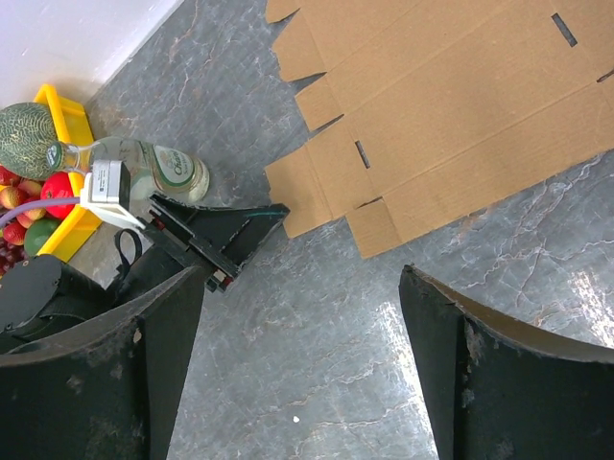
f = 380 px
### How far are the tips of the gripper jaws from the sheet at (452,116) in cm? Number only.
23.5

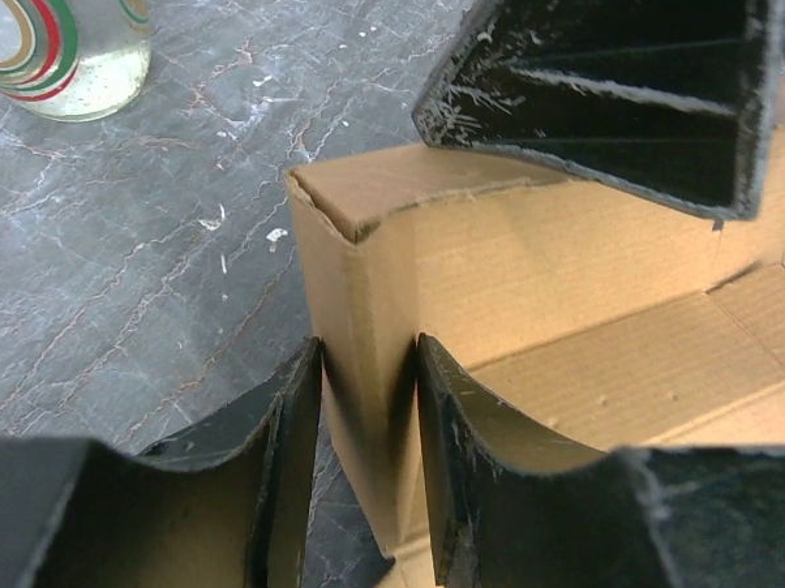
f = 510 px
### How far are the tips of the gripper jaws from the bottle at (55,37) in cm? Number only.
13.8

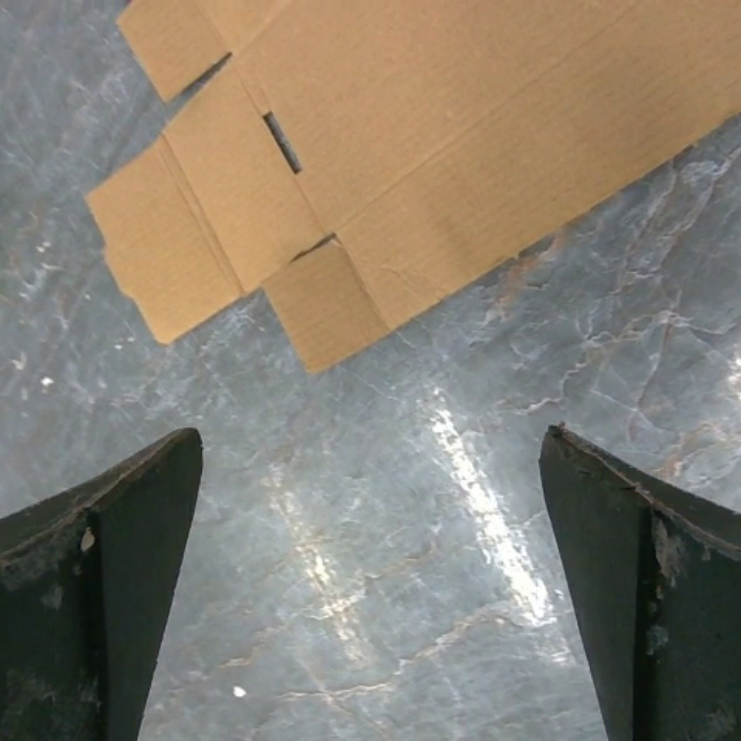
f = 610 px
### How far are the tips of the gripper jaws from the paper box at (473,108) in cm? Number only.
14.0

